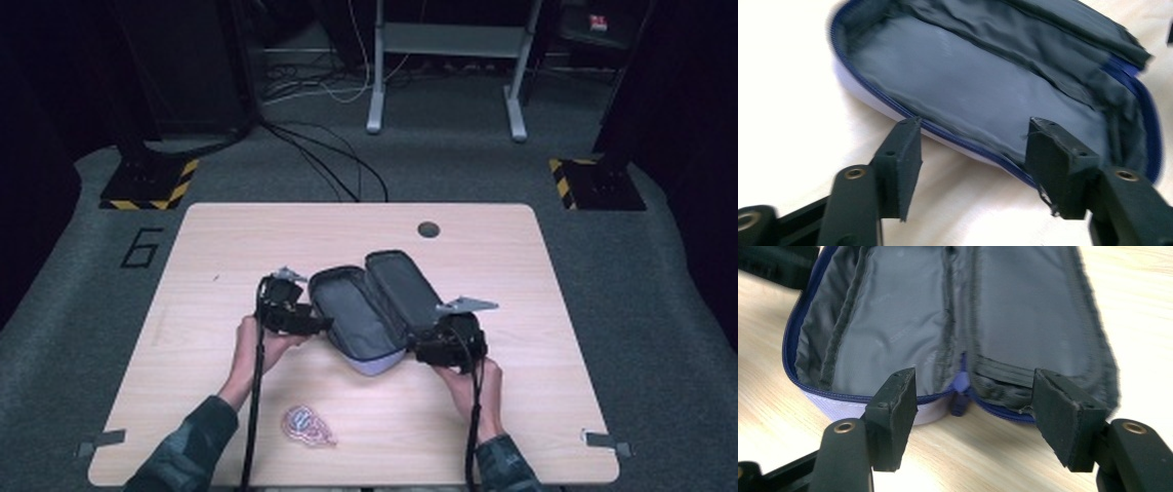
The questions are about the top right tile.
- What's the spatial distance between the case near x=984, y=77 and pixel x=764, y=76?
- 16.1 centimetres
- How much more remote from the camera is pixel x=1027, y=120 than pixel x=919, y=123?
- 8.7 centimetres
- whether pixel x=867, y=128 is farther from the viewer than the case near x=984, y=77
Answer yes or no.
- no
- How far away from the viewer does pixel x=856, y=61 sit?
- 17.1 centimetres
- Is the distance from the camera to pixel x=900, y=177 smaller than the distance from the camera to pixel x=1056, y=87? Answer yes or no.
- yes
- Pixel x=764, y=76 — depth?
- 15.2 centimetres
